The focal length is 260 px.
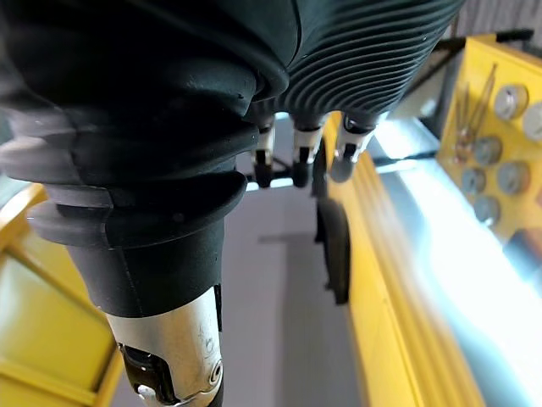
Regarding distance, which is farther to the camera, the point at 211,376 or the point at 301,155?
the point at 301,155

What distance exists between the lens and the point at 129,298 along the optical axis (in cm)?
7.2

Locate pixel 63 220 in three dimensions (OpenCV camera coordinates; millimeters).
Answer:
(-49, 2, 62)

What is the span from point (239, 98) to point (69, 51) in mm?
35

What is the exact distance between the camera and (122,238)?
60 millimetres

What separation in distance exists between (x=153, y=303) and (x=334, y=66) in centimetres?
9.5

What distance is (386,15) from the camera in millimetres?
72

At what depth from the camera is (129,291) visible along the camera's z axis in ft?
0.233

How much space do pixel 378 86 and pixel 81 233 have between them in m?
0.109

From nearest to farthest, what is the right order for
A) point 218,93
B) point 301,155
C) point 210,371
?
point 218,93 < point 210,371 < point 301,155

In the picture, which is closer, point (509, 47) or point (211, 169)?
point (211, 169)

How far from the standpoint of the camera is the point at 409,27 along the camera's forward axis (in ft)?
0.239

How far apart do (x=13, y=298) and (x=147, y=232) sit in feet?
2.284

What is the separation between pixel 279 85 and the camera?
0.075 metres

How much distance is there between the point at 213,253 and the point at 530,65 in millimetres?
1190

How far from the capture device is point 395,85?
0.100 meters

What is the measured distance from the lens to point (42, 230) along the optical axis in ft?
0.211

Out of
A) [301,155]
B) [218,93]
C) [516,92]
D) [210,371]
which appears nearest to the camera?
[218,93]

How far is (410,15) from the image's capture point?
0.241 ft

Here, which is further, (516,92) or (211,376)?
(516,92)

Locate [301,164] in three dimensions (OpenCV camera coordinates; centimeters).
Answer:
(2.7, -3.6, 18.5)

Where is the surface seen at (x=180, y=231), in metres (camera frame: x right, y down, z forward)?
(-0.021, 0.004, 0.064)

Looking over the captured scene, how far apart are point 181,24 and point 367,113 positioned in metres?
0.101
